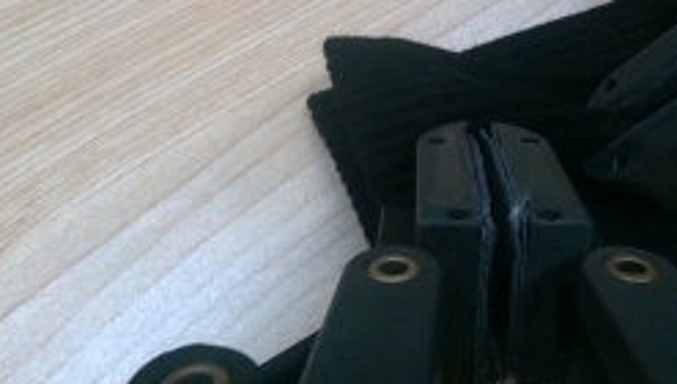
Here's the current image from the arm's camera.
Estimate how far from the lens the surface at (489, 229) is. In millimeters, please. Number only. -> 73
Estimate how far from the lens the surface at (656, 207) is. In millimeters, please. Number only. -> 103
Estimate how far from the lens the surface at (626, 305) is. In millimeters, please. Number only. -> 58
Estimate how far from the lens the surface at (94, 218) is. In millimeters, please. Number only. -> 139
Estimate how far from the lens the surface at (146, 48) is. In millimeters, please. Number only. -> 158
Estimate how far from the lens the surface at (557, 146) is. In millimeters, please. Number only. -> 104
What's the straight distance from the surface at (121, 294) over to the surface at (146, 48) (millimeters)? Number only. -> 64
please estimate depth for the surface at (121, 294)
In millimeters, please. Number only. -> 130
